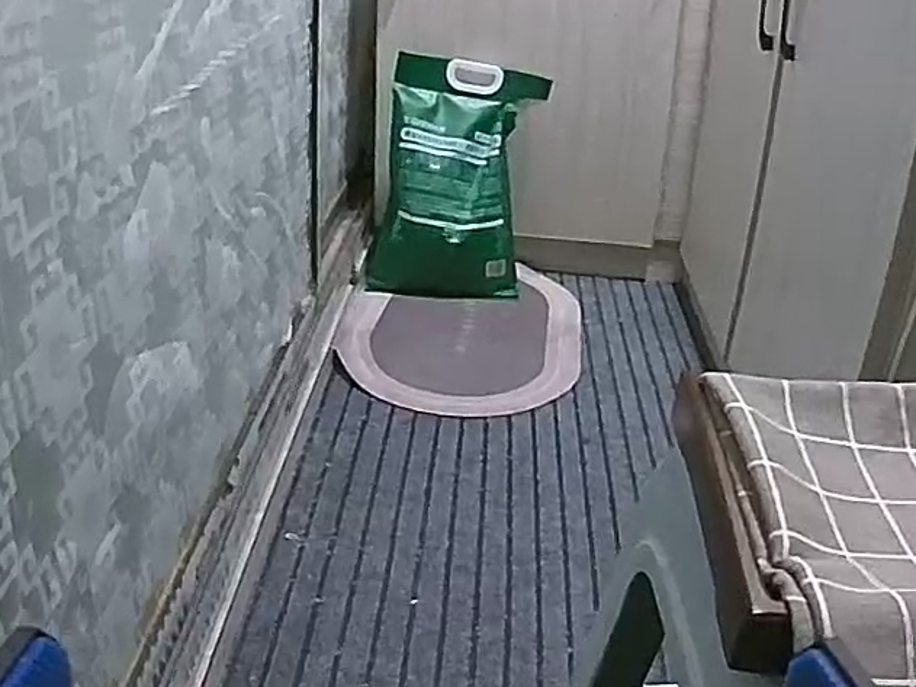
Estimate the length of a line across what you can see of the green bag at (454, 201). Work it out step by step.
True size ~ 42.0 cm
Edge pixels: (442, 295), (474, 61)
Apparent size = sqrt((474 - 442)**2 + (295 - 61)**2) = 236 px
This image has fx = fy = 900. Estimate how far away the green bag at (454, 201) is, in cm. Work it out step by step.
Depth = focal length * true size / apparent size = 900 * 42.0 / 236 = 160.2 cm
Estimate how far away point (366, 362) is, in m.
1.350
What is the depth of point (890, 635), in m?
0.264
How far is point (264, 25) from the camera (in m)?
0.855
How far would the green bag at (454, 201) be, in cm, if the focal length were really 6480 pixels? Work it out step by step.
Depth = focal length * true size / apparent size = 6480 * 42.0 / 236 = 1153.2 cm
